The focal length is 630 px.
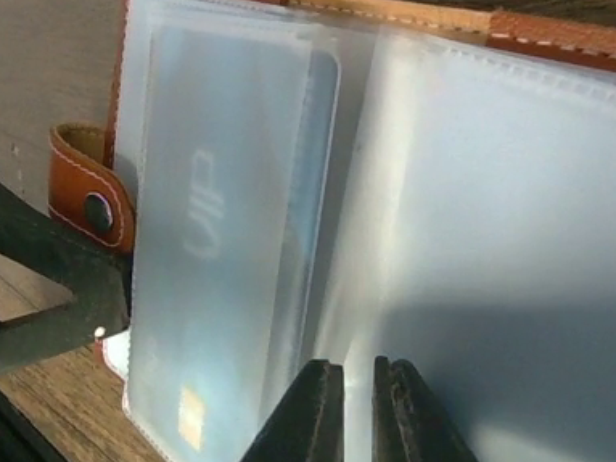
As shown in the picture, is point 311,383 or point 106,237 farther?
point 106,237

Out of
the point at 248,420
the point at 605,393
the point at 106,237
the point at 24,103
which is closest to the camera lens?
the point at 605,393

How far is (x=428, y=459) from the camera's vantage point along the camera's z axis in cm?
6.6

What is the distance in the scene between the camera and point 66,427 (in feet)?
0.67

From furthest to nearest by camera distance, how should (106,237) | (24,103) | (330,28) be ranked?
(24,103)
(106,237)
(330,28)

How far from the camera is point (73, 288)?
0.15 m

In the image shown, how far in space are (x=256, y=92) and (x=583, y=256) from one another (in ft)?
0.19

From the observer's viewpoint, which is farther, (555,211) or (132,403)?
(132,403)

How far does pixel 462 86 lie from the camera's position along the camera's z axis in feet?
0.26

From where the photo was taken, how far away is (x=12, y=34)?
208 millimetres

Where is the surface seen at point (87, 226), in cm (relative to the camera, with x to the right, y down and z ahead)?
(-5.1, -0.1, 15.1)

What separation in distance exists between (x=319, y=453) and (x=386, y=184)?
0.04 metres

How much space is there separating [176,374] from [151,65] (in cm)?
6.4

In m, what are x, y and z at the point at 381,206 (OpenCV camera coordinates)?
(0.011, -0.004, 0.092)

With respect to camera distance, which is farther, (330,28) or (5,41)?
(5,41)

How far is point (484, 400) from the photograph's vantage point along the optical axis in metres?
0.08

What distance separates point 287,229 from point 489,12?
0.150 feet

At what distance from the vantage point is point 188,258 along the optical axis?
4.93 inches

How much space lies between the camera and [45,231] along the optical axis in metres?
0.15

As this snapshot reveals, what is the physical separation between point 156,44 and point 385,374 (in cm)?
8.2

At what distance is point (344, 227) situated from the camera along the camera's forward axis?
9.7 centimetres

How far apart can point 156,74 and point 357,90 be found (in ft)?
0.18

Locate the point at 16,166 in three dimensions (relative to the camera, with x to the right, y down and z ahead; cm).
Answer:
(-9.7, -2.2, 21.5)
